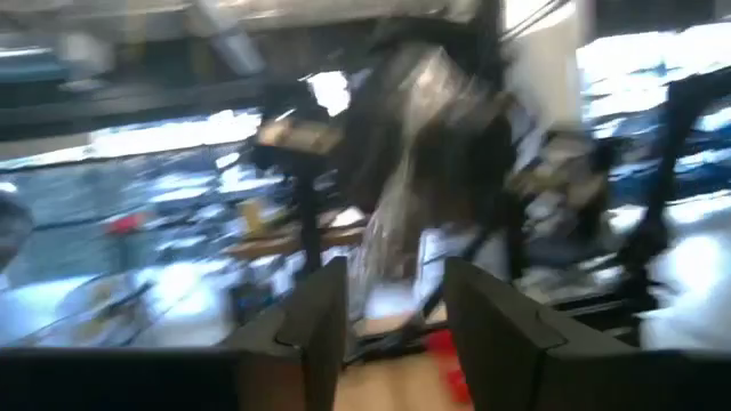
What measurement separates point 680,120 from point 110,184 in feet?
14.366

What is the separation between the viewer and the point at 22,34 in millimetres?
3448

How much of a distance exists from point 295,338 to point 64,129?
187.67 inches

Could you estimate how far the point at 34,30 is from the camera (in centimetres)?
345.4

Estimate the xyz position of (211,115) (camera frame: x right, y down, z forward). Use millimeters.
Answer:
(-1520, -909, 3589)

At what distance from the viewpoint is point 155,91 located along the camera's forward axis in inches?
140.45

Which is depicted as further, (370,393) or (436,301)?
(436,301)

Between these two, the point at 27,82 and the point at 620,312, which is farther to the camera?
the point at 27,82

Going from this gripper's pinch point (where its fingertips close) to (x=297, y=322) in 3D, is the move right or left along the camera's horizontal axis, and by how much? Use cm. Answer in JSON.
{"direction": "left", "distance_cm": 2.3}

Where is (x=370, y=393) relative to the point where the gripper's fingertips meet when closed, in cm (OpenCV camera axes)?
(-0.6, 26.0, 44.9)

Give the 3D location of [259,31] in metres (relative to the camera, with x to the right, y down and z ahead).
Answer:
(-1.014, -1.668, 3.450)

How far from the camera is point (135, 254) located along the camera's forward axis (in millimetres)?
3744

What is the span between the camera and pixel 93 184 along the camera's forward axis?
369.7 centimetres

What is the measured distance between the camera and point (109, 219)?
3.714 metres

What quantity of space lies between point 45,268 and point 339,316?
5.054m

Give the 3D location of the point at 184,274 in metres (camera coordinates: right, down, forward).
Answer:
(-1.841, 0.656, 3.694)

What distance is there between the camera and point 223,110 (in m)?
3.580

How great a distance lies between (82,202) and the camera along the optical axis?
146.66 inches

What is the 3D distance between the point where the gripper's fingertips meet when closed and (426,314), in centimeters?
57.6

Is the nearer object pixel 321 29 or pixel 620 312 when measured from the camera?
pixel 620 312

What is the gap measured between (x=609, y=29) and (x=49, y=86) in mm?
5292

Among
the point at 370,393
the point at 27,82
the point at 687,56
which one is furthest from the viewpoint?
the point at 27,82

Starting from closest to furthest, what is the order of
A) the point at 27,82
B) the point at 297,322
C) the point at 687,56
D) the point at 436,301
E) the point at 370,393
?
1. the point at 297,322
2. the point at 370,393
3. the point at 436,301
4. the point at 687,56
5. the point at 27,82

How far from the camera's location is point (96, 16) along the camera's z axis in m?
3.431

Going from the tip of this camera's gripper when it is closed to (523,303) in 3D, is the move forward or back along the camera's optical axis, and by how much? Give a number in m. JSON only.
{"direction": "back", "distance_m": 0.034}

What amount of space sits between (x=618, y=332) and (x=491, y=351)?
762 mm

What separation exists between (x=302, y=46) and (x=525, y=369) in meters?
3.814
